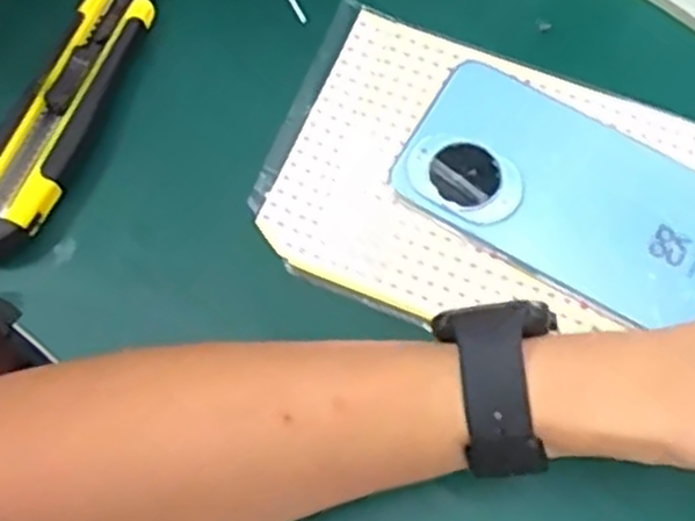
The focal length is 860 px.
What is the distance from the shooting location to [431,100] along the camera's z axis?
389mm

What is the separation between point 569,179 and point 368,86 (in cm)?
9.9

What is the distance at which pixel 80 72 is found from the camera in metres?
0.392

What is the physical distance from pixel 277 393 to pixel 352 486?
0.146 ft

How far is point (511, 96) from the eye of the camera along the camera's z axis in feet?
1.262

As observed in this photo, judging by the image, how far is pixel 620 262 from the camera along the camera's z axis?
356 mm

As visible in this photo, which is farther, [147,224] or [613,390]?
[147,224]

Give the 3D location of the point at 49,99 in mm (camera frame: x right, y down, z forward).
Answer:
(-131, -70, 382)

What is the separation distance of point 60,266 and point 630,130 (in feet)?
0.846

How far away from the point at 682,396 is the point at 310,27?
24.9cm

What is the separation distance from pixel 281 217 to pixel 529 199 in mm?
106

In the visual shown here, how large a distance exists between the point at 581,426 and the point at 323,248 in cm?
14.8

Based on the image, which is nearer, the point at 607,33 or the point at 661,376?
the point at 661,376

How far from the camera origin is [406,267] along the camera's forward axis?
366 millimetres

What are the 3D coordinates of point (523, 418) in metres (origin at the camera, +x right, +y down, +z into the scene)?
(0.056, 0.050, 0.268)

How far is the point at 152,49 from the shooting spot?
40.4 cm

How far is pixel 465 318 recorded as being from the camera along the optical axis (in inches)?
11.18

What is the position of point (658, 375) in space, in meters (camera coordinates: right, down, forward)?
(0.094, 0.035, 0.258)

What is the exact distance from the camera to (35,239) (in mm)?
371

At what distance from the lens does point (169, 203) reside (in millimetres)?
395
